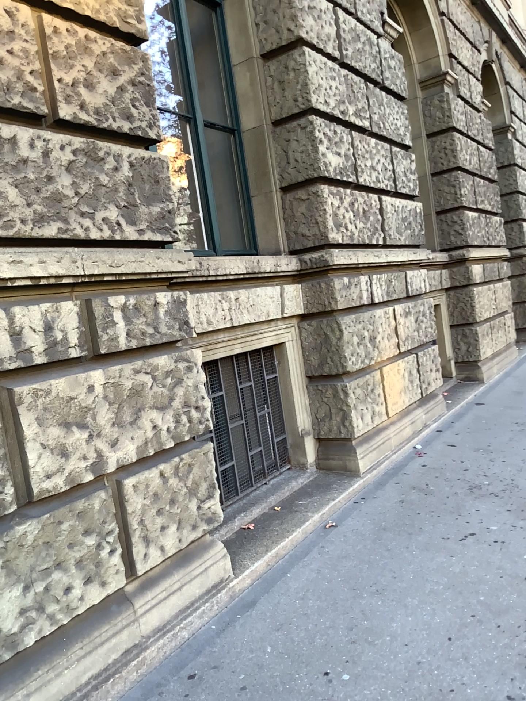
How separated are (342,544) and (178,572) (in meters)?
1.13

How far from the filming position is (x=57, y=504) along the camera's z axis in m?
2.29

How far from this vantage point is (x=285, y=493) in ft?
13.7

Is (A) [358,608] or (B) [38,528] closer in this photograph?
(B) [38,528]

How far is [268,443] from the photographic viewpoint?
4465mm

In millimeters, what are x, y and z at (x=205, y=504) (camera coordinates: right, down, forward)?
(-295, 845, 3045)

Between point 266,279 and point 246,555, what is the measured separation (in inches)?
73.3

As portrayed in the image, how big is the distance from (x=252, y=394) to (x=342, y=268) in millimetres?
1308

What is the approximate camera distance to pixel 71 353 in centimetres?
241

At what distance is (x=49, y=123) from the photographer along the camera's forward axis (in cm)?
246

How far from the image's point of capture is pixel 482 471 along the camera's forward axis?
436 cm

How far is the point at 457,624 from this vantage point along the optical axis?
2.60 meters

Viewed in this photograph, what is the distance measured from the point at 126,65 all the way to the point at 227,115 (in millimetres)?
1896

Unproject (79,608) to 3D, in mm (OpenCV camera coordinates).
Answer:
(-747, 1086, 2377)

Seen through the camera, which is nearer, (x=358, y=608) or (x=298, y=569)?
(x=358, y=608)

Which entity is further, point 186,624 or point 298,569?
point 298,569

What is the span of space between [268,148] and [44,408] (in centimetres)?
302

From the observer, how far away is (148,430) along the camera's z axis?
107 inches

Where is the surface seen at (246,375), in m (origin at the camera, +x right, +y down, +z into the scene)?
(-0.11, 0.24, 4.22)

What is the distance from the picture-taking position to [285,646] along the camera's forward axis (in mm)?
2590

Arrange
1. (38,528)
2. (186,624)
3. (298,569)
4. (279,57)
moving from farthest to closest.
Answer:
(279,57)
(298,569)
(186,624)
(38,528)

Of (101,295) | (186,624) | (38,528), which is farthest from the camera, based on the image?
(186,624)

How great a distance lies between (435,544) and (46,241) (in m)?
2.66
